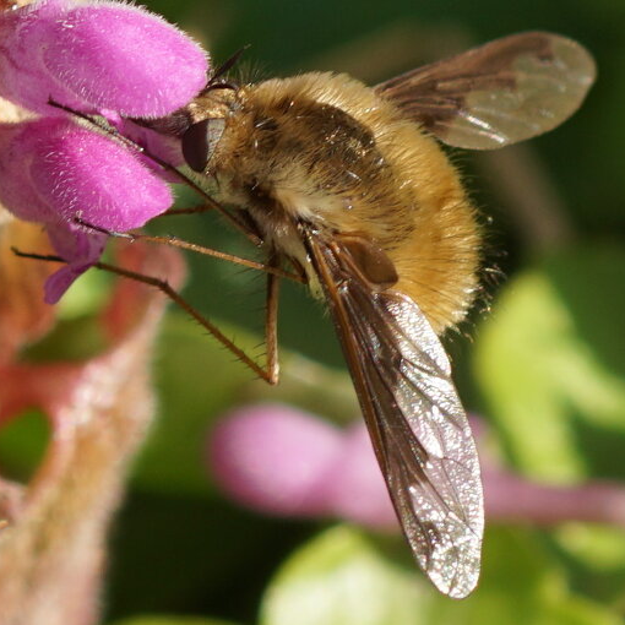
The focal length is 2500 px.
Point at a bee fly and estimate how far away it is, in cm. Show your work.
Pixel: (386, 240)
Endpoints: (364, 86), (439, 588)
Span in pixels = √((439 − 364)² + (588 − 86)²) = 508 px
Actual span ≈ 1.7 cm
Depth = focal length × actual span ÷ span in pixels = 2500 × 1.7 ÷ 508 = 8.4 cm
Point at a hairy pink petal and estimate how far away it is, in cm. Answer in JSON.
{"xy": [75, 59], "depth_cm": 7.4}
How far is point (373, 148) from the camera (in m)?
0.084
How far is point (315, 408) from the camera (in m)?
0.112
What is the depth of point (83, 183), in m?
0.074
